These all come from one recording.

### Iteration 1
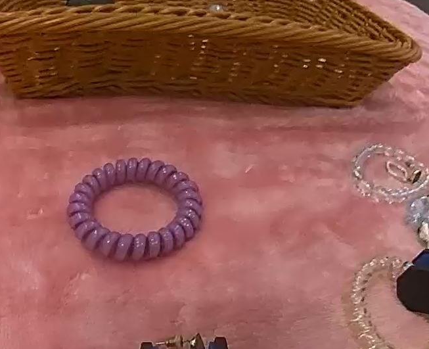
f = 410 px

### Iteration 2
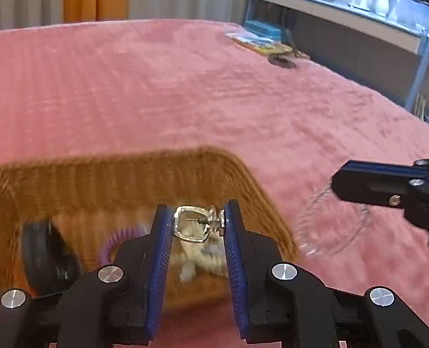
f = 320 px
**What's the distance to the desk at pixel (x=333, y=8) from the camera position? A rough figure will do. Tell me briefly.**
Estimated at 1.44 m.

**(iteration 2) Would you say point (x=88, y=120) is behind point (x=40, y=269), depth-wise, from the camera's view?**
yes

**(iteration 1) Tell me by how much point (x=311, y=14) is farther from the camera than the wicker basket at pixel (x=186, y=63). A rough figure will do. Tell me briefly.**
Close to 0.13 m.

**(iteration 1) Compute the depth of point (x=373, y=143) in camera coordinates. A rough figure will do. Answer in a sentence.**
Its depth is about 0.24 m.

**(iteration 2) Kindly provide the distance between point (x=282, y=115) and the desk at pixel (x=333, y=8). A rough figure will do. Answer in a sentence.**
That's roughly 1.21 m.

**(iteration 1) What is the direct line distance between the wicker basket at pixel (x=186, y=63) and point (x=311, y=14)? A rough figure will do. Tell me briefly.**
Around 0.19 m, point to point.

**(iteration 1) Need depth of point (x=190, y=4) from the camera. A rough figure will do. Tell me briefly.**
Around 0.34 m.

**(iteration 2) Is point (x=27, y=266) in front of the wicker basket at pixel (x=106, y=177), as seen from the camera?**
yes

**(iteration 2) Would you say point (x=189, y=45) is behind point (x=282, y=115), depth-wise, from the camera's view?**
yes

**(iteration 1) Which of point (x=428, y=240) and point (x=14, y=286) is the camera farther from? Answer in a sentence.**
Point (x=428, y=240) is more distant.

